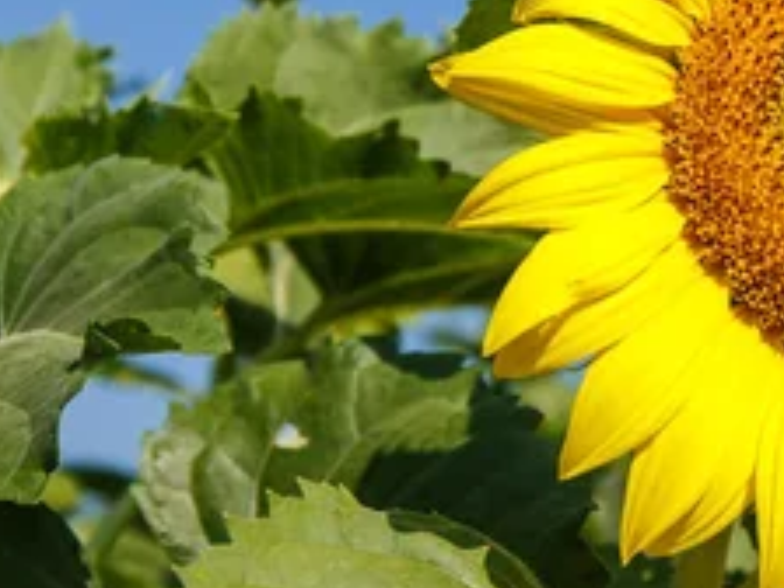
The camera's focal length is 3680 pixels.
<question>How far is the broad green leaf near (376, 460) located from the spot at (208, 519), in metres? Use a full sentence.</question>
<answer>The actual distance between the broad green leaf near (376, 460) and the spot at (208, 519) is close to 0.042 metres.</answer>
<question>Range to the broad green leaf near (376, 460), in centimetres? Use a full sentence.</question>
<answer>From the viewpoint of this photo, the broad green leaf near (376, 460) is 82.9 centimetres away.</answer>
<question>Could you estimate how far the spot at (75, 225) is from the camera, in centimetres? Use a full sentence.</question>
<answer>In camera coordinates, the spot at (75, 225) has a depth of 83.2 centimetres.</answer>
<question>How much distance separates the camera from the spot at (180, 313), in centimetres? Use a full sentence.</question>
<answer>The z-distance from the camera to the spot at (180, 313) is 78.2 centimetres.</answer>
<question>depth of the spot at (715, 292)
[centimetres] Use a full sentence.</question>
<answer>In this image, the depth of the spot at (715, 292) is roughly 79.1 centimetres.</answer>
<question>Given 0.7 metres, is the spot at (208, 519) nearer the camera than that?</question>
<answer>Nope</answer>
